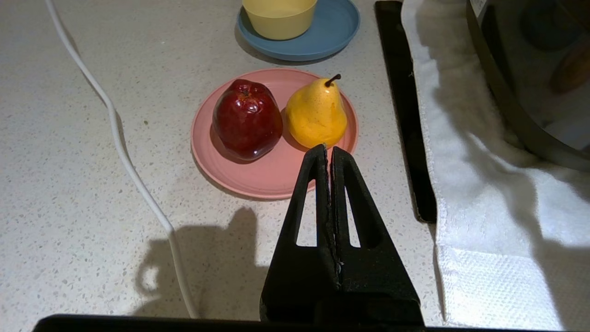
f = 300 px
Input: depth from camera for the yellow pear at 317,115
[A] 24 in
[B] 12 in
Output: B
Input: What's the spatial distance between the spot at 175,140 and the red apple at 247,120?
[A] 3 in
[B] 5 in
Output: B
Input: Which is nearer in depth, the spot at 129,73 or the red apple at 247,120?
[A] the spot at 129,73
[B] the red apple at 247,120
Output: B
Input: Camera-to-spot at 474,195 range?
[A] 26 in
[B] 13 in
[C] 6 in
Output: B
Input: Distance from the spot at 129,73 to the yellow pear at 317,115?
[A] 2 in
[B] 4 in
[C] 12 in
[D] 7 in
Output: C
Input: Is it the case that the spot at 136,60 lies farther from the camera than the spot at 439,112?
[A] Yes
[B] No
Output: A
Input: Guess how far the spot at 382,156 is from the lens.
[A] 15 in
[B] 5 in
[C] 9 in
Output: A
